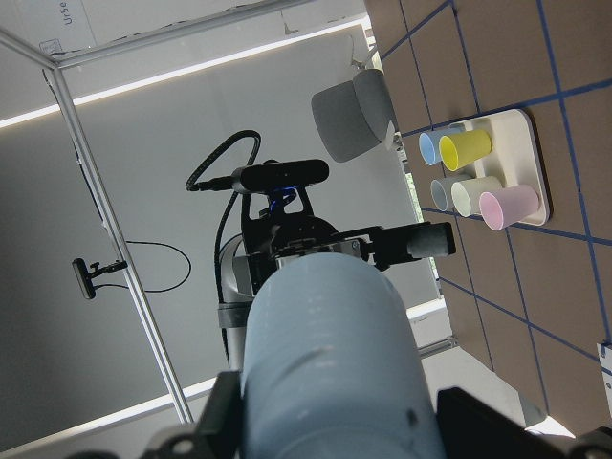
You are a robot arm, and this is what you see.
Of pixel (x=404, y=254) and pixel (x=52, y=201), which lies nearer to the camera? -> pixel (x=404, y=254)
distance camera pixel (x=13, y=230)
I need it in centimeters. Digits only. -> 236
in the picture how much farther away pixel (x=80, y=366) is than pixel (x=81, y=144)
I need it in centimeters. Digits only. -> 127
